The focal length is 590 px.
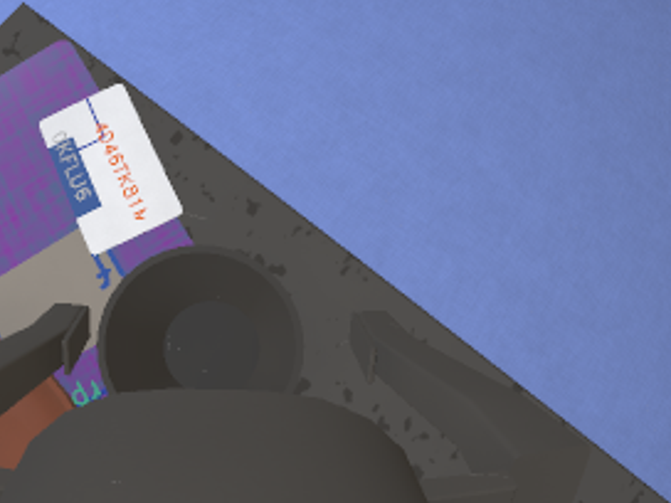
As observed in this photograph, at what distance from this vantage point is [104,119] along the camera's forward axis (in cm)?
30.1

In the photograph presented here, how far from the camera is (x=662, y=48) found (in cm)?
118.6

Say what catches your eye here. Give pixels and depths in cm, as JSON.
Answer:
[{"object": "card", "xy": [109, 168], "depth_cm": 29.7}, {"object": "cup", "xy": [201, 326], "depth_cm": 28.7}]

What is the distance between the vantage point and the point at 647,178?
43.85 inches

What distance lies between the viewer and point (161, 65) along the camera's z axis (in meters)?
1.007

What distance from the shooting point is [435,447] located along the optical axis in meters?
0.298

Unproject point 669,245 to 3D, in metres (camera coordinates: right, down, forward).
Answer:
(0.693, 0.009, 1.096)

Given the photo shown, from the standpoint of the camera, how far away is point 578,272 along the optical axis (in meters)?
1.054

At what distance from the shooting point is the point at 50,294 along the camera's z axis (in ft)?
0.924

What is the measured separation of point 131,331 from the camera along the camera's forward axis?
0.235m
